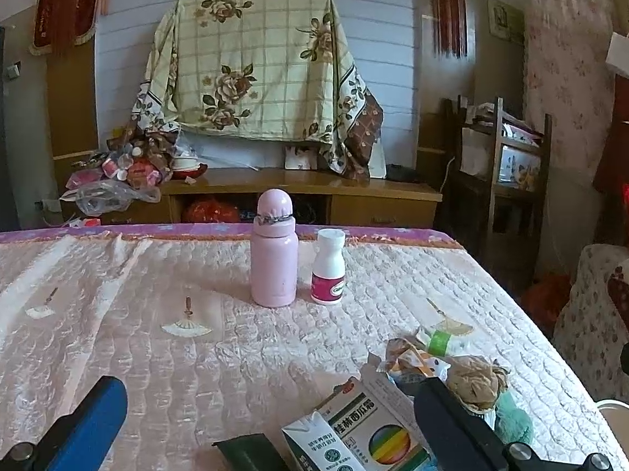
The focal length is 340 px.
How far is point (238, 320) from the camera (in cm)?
45.8
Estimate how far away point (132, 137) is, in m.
1.377
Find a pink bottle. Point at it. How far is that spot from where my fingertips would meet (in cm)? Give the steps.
Where the fingertips would meet: pixel (267, 370), depth ≈ 13.1 cm
Pink bottle: pixel (273, 250), depth ≈ 44.5 cm
Forward = object depth - fingertip depth = 44.5 - 13.1 = 31.4 cm
Right of the fingertips ≈ 0.7 cm
Down from the fingertips ≈ -7.8 cm
Straight-line distance = sqrt(forward^2 + right^2 + down^2) = sqrt(31.4^2 + 0.7^2 + (-7.8)^2) = 32.4 cm
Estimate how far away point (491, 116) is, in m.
1.098
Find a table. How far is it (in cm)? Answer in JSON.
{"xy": [159, 269], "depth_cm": 59.1}
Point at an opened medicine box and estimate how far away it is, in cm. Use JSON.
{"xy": [389, 444], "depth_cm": 22.6}
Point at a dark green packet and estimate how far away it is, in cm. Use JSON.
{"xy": [261, 469], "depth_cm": 23.7}
